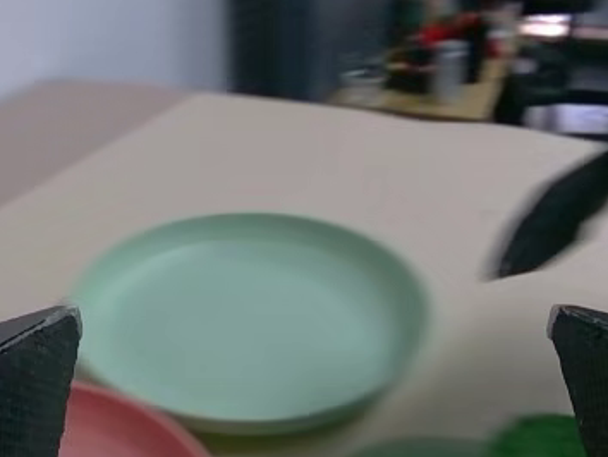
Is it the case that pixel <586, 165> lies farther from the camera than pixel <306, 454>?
No
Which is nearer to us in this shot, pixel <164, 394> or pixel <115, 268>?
Pixel <164, 394>
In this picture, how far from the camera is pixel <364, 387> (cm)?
32.8 centimetres
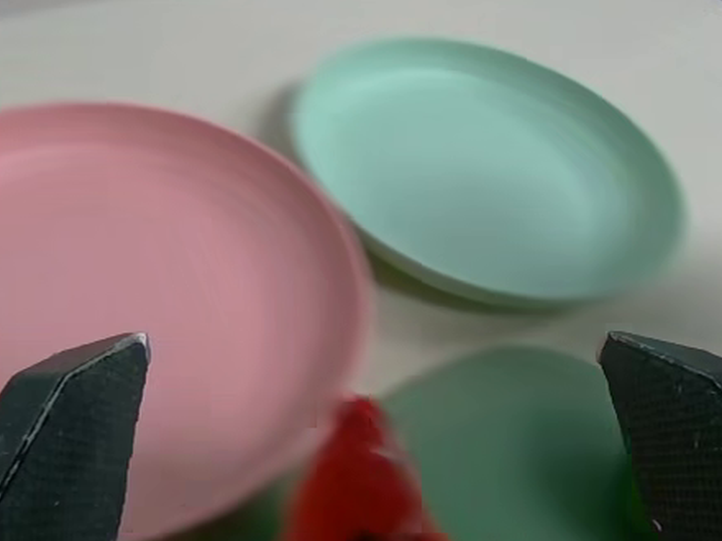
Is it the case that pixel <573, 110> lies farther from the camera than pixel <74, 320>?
Yes
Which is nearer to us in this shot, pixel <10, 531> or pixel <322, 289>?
Pixel <10, 531>
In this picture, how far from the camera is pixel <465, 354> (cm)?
25.9 centimetres
